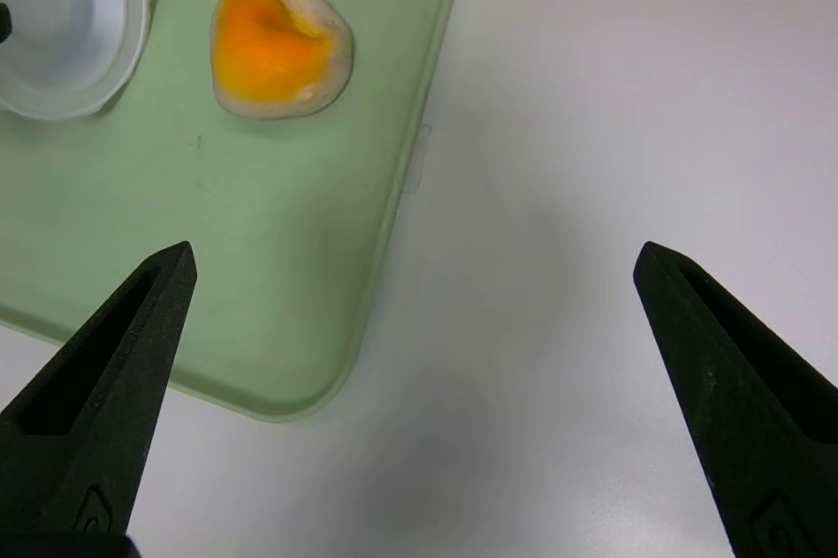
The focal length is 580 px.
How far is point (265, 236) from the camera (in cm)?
26.3
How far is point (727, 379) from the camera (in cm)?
8.2
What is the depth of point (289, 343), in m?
0.254
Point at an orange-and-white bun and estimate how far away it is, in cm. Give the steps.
Location: (282, 47)
Opposite edges: (211, 52), (352, 52)
Size in pixels = 352 - 211 = 141 px
Physical size ≈ 5.8 cm
Depth = focal length · physical size / size in pixels = 580 · 5.8 / 141 = 23.9 cm
